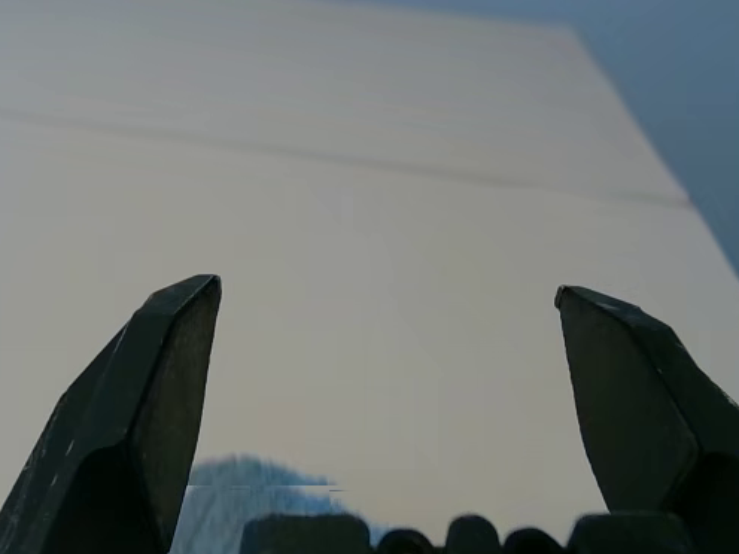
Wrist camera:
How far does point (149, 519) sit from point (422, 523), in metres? 0.150 metres
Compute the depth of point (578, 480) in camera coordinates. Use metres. 0.236 metres
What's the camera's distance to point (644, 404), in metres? 0.092 metres
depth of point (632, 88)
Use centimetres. 86.0 centimetres
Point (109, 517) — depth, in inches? 2.9 inches
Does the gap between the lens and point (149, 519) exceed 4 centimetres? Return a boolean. true
